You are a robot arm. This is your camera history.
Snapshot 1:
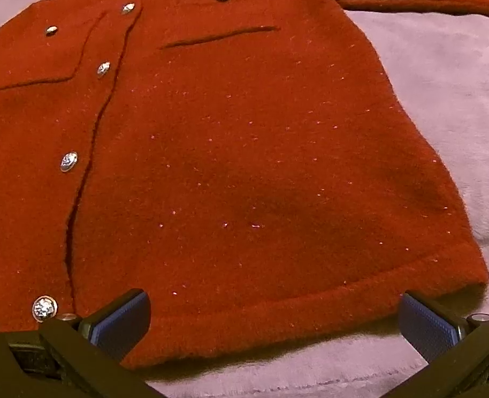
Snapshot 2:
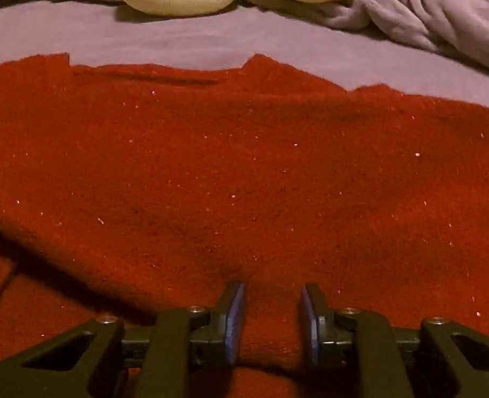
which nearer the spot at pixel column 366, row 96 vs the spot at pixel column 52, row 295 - The spot at pixel column 52, row 295
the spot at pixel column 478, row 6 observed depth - 0.349 meters
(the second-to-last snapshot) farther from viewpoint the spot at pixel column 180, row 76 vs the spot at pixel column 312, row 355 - The spot at pixel column 180, row 76
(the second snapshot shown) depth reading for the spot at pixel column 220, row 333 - 0.093 meters
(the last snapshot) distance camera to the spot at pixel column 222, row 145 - 0.202 meters
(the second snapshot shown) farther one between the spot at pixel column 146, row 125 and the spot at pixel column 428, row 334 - The spot at pixel column 146, row 125
